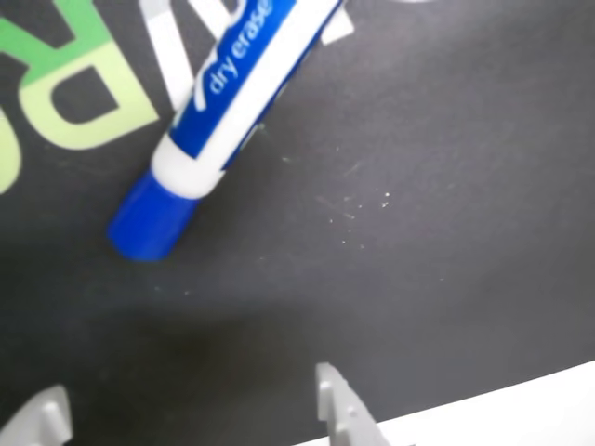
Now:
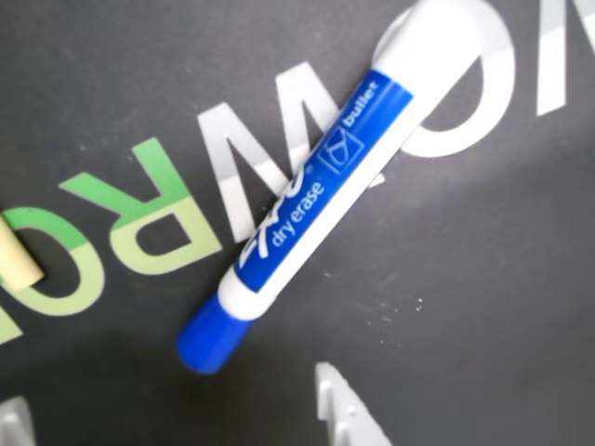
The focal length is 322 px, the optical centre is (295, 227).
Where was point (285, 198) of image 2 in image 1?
[226, 29]
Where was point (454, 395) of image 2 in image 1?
[417, 303]
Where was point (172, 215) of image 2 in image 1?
[92, 67]
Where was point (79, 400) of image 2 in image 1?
[11, 306]
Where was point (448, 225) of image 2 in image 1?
[425, 98]
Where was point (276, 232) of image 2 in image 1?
[214, 74]
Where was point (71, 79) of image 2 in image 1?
out of view
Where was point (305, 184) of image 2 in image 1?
[249, 4]
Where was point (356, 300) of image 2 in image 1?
[318, 192]
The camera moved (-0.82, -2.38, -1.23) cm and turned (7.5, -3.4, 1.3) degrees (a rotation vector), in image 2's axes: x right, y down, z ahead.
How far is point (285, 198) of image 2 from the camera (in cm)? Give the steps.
In image 1: (226, 29)
Lens distortion: small
Corrected for the turn = (226, 29) rotated by (-7.5, 3.4, -1.3) degrees = (246, 86)
Parallax in y = 86 - 198 = -112 px
Pixels from centre = 86 - 227 = -141 px
Depth = (focal length * move down - pixels from centre * move ahead) / parallax = (322 * (-2.38) - (-141) * (-1.23)) / (-112) = (-766.36 - 173.43) / (-112) = -939.79 / (-112) = 8.4 cm
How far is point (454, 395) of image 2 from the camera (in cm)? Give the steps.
In image 1: (417, 303)
Lens distortion: small
Corrected for the turn = (417, 303) rotated by (-7.5, 3.4, -1.3) degrees = (447, 349)
Parallax in y = 349 - 395 = -46 px
Pixels from centre = 349 - 227 = 122 px
Depth = (focal length * move down - pixels from centre * move ahead) / parallax = (322 * (-2.38) - 122 * (-1.23)) / (-46) = (-766.36 - (-150.06)) / (-46) = -616.3 / (-46) = 13.4 cm
